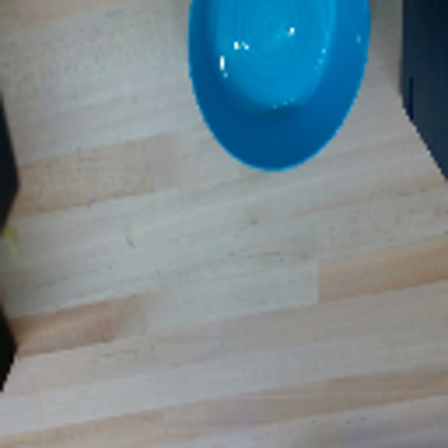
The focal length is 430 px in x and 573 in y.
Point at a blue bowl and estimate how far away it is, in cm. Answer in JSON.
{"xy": [260, 103], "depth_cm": 32.9}
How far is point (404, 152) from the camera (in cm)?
34.2
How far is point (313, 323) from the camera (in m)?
0.41
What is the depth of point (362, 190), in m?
0.35
